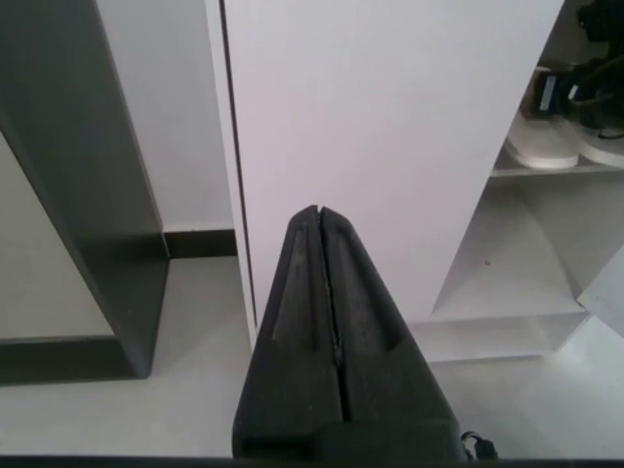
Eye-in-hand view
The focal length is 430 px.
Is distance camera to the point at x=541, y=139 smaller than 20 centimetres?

No.

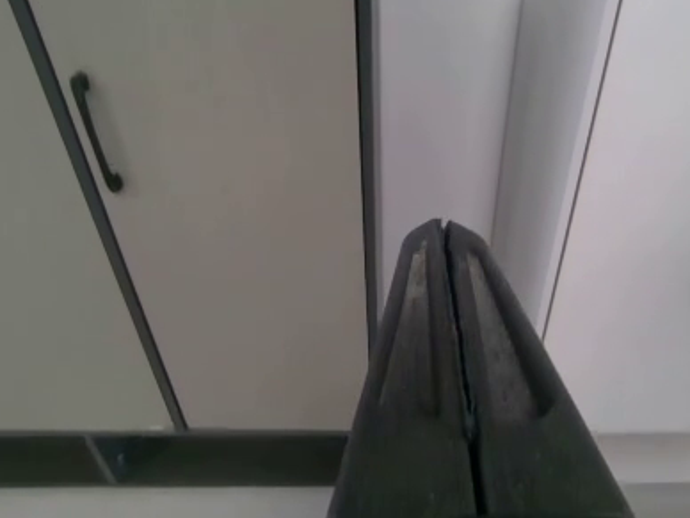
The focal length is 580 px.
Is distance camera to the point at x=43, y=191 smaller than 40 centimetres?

No.

